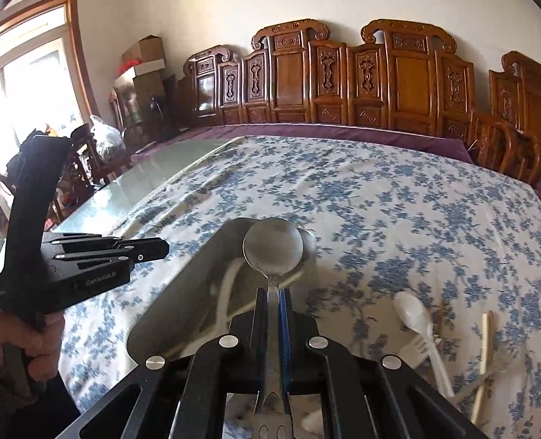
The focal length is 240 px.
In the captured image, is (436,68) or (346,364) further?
(436,68)

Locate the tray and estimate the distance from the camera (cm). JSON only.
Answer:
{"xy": [183, 286], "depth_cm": 23.9}

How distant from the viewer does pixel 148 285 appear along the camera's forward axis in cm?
29.7

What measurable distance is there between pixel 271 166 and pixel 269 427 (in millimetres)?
528

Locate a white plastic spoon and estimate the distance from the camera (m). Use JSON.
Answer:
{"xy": [414, 317], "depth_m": 0.185}

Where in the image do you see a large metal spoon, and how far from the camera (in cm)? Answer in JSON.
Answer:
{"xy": [273, 248], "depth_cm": 16.4}

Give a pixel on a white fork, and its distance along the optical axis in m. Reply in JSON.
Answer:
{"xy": [419, 347], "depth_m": 0.170}

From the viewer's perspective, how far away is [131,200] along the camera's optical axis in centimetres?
55.5

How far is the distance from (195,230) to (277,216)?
141 mm

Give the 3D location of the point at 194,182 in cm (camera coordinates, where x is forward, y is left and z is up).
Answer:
(55.8, 18.8, 9.4)

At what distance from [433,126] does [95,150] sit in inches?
72.64

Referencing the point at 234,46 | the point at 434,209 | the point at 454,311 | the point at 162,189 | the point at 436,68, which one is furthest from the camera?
the point at 234,46

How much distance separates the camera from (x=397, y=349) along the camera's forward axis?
6.94 inches

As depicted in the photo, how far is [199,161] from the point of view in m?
0.655

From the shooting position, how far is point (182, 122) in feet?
6.010

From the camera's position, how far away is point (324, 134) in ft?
3.425

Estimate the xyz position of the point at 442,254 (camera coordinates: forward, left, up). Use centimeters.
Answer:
(25.5, -23.3, -4.2)

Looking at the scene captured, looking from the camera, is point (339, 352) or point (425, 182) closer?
point (339, 352)

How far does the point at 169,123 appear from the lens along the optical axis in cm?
170.1

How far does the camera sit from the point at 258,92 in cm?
138.2

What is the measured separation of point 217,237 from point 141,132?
1.748m
